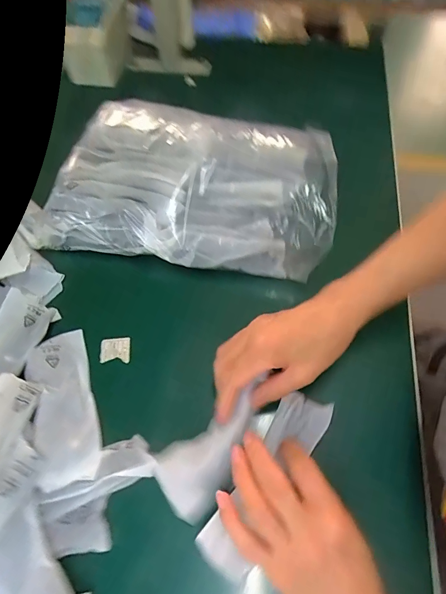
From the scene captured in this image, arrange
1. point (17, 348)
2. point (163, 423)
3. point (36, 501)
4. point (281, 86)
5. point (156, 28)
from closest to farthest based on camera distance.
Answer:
point (36, 501) < point (17, 348) < point (156, 28) < point (163, 423) < point (281, 86)

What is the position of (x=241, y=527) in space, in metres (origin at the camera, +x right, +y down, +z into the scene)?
(0.013, 0.163, 0.256)

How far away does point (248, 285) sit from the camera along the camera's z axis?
426 mm

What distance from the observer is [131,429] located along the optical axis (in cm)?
59.3

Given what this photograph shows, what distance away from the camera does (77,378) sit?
13.51 inches

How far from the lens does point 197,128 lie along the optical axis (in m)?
0.413

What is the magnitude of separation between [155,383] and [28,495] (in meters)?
0.329

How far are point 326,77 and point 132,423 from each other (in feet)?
2.185

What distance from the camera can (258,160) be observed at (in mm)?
417

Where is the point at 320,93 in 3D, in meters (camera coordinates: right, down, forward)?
(0.176, -0.369, 0.658)

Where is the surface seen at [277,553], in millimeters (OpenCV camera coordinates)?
(37, 175, 247)

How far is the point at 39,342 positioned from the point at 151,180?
197 millimetres

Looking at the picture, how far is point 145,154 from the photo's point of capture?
0.392 meters

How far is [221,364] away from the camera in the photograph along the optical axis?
0.313m

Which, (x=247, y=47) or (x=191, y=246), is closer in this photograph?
(x=191, y=246)

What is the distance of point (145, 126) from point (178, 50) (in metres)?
0.172

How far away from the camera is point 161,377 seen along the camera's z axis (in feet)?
2.016

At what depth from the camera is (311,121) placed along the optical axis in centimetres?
73.7

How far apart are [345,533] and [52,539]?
0.220 m

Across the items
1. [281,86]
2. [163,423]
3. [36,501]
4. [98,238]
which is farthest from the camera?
[281,86]

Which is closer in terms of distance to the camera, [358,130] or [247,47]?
[247,47]

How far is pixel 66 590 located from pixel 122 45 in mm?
584
